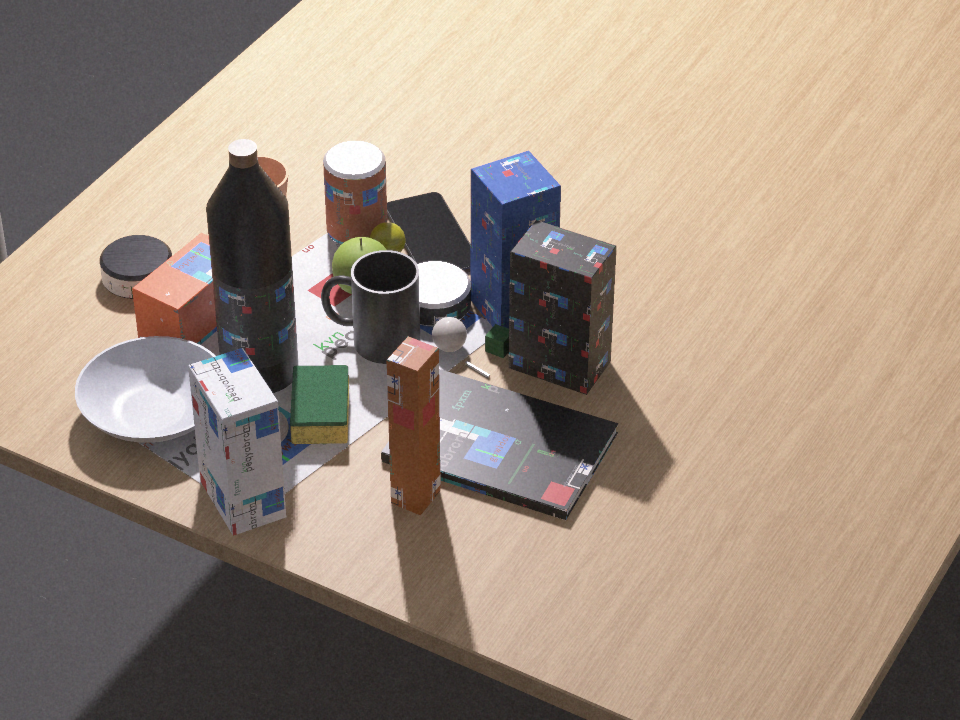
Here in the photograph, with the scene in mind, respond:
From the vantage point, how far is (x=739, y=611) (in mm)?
2438

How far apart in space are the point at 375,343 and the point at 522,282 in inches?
7.64

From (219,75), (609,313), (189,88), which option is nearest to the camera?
(609,313)

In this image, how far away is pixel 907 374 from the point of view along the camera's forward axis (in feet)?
8.891

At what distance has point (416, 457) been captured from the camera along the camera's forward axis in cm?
248.4

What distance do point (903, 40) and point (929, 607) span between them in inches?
31.71

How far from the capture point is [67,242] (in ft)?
9.466

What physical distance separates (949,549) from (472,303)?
2.097 ft

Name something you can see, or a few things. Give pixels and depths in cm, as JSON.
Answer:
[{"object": "ball", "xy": [389, 236], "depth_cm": 283.3}, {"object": "bottle", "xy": [253, 267], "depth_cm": 255.7}]

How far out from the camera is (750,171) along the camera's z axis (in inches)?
117.92

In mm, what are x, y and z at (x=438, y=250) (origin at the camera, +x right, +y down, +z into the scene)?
(-50, -131, 2862)

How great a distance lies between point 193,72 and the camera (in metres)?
4.390

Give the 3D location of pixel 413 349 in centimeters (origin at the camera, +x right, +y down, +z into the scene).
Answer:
(-6.7, -1.1, 242.8)

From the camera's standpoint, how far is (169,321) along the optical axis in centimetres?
269.6

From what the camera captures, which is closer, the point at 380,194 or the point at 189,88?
the point at 380,194

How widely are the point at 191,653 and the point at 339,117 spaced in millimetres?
795

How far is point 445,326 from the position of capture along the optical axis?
8.891 ft

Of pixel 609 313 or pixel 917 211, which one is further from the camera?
pixel 917 211
